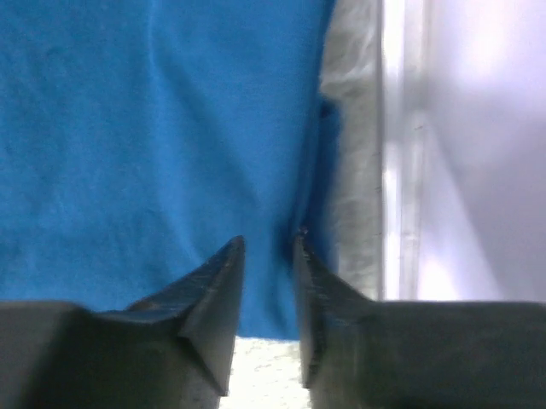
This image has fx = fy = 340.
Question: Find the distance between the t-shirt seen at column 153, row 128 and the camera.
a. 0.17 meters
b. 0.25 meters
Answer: a. 0.17 meters

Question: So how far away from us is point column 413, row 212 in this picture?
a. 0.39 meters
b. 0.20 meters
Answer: b. 0.20 meters

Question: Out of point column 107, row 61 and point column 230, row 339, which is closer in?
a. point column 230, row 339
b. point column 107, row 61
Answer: a. point column 230, row 339

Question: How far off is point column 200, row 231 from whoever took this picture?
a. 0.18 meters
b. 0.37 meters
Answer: a. 0.18 meters

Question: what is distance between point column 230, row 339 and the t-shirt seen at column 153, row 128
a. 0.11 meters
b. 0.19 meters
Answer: a. 0.11 meters

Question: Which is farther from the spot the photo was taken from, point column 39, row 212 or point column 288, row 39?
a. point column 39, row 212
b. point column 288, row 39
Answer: a. point column 39, row 212

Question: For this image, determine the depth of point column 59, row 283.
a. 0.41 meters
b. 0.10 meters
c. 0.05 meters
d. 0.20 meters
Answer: d. 0.20 meters

